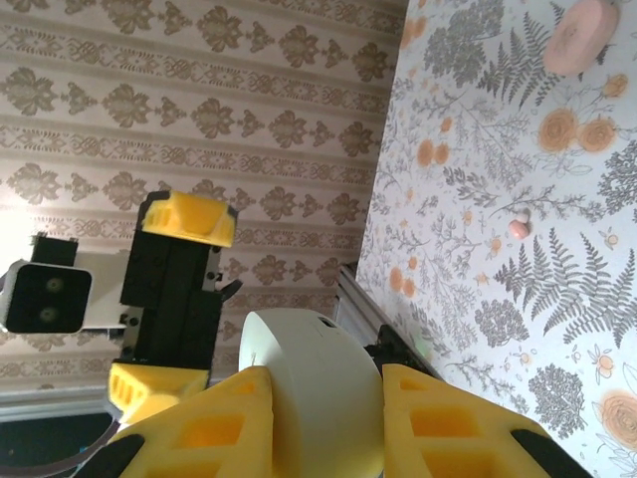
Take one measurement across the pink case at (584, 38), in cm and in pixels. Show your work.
Real span ≈ 4.5 cm
Endpoints: (558, 22), (602, 50)
Span in pixels = √((602 − 558)² + (50 − 22)²) = 52 px
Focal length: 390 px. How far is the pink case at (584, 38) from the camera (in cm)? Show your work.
Depth = focal length × real span / span in pixels = 390 × 4.5 / 52 = 33.8 cm
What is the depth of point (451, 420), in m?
0.07
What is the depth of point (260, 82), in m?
0.68
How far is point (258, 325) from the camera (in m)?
0.10
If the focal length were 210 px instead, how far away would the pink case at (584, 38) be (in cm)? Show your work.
Depth = focal length × real span / span in pixels = 210 × 4.5 / 52 = 18.2 cm
